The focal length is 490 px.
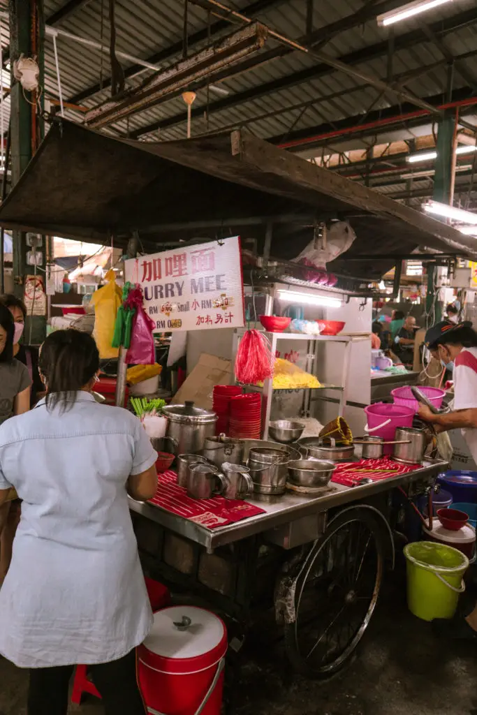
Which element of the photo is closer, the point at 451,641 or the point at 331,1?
the point at 451,641

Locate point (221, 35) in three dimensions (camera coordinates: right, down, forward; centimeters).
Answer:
(-25, -490, 745)

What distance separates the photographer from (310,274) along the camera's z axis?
5.30 metres

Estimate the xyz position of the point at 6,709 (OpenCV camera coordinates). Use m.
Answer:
(-1.34, 2.03, 2.83)

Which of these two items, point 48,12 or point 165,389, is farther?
point 48,12

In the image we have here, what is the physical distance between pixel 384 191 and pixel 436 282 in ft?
20.2

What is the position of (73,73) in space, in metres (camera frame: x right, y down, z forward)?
(-3.08, -5.30, 9.16)

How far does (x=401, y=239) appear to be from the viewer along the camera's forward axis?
5.08 m

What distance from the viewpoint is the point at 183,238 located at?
198 inches

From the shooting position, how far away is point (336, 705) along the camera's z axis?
3.03 metres

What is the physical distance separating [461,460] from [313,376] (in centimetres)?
261

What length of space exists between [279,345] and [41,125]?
13.3 feet

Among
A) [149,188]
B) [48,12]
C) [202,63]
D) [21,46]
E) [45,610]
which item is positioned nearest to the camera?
[45,610]

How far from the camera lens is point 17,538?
2.07 metres

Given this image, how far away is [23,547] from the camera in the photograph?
6.59ft

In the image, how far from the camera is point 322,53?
270 inches

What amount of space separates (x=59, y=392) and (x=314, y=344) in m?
4.71

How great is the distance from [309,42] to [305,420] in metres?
5.07

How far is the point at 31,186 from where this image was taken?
10.9ft

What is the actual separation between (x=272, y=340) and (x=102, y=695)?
3.20 m

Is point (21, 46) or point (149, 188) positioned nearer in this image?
point (149, 188)

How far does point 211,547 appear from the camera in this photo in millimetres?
2404

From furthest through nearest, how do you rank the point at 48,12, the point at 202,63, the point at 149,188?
the point at 48,12
the point at 202,63
the point at 149,188
